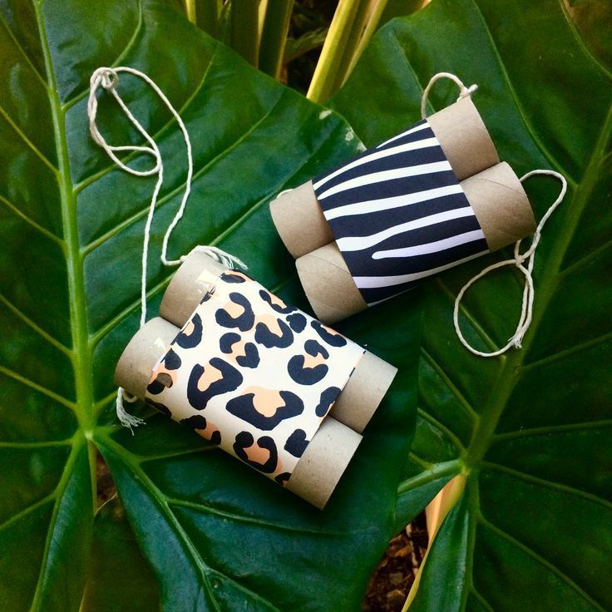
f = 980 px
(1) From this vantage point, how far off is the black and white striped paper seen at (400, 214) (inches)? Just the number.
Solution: 17.3
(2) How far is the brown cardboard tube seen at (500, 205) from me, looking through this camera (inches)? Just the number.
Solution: 17.2
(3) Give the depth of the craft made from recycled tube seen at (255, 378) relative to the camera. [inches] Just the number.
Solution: 16.7
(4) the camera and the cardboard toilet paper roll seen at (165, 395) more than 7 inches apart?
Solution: Yes
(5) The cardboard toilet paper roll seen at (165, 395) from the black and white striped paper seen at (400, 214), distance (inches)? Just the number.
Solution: 5.2
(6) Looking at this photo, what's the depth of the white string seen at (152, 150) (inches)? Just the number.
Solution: 18.0
